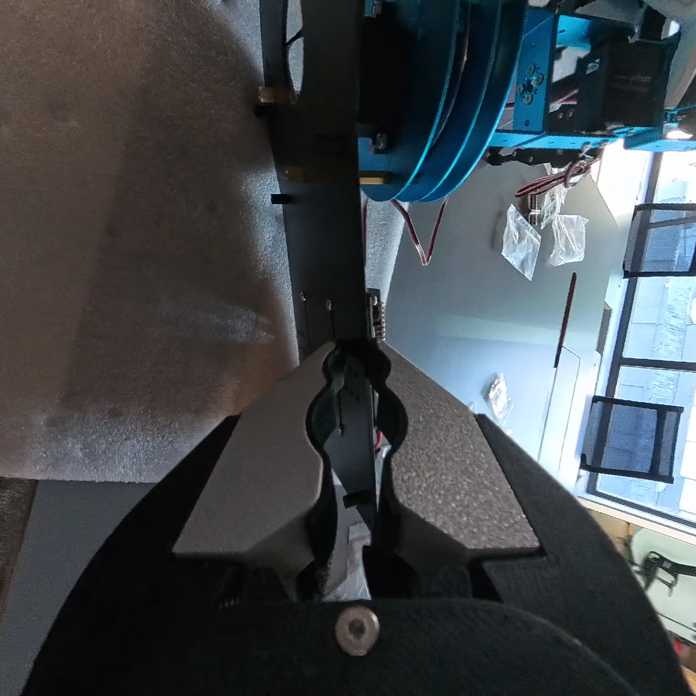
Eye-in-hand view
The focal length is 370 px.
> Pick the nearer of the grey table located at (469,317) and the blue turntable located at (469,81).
the blue turntable
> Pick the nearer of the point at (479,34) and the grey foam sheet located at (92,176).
the point at (479,34)
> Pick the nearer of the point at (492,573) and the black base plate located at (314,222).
the point at (492,573)
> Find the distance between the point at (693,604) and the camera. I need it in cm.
298.7 cm
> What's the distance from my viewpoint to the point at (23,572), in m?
0.175 m
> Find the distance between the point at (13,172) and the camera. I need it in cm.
17.2 cm
